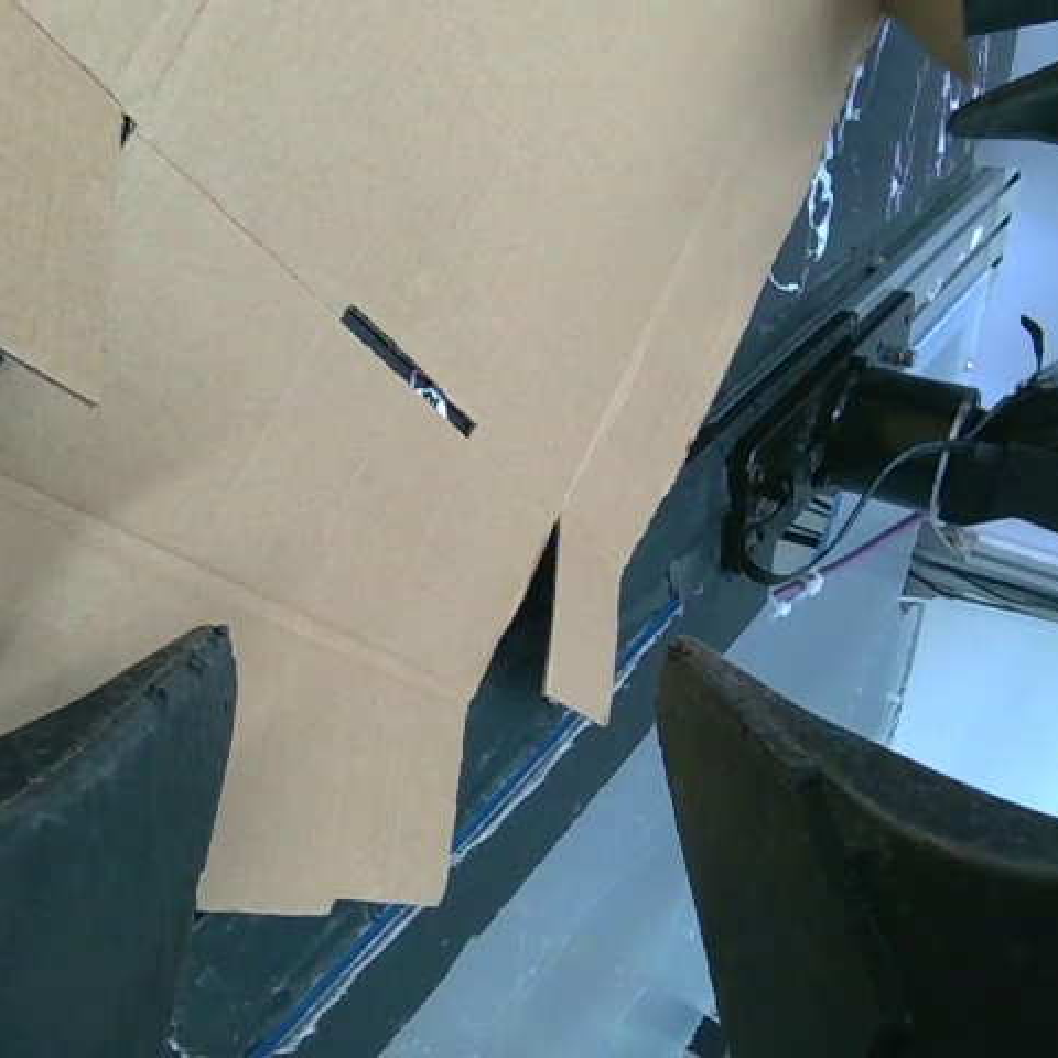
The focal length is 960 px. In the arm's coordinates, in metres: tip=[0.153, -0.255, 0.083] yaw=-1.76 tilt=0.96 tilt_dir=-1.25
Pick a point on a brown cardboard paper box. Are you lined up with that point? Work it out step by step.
Brown cardboard paper box: at (159, 181)
Where the gripper would land, going straight down: (170, 527)
Gap right in the picture ≈ 0.007 m
Gap up in the picture ≈ 0.063 m
Picture right, in the arm's axes = (cos(yaw), sin(yaw)) = (cos(-1.76), sin(-1.76)) = (-0.188, -0.982)
Picture up, in the arm's axes = (-sin(yaw), cos(yaw)) = (0.982, -0.188)
Move = gap right × picture right + gap up × picture up = 0.007 × (-0.188, -0.982) + 0.063 × (0.982, -0.188) = (0.061, -0.019) m
Target = tip + move = (0.153, -0.255) + (0.061, -0.019) = (0.214, -0.274) m
Distance to move = √(0.061² + (-0.019)²) = 0.064 m
Lined up (within 0.02 m)? 0.064 ≥ 0.02, so no
